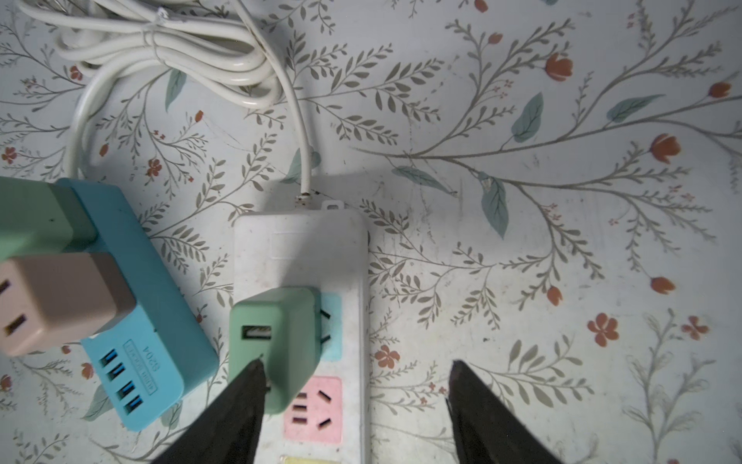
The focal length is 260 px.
1. In the image, which direction should the white power strip be nudged to increase its distance from the green plug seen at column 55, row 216, left or right?
Right
2. Listing them right to left as the camera sees them, which should I name first, the green plug or the white power strip?
The white power strip
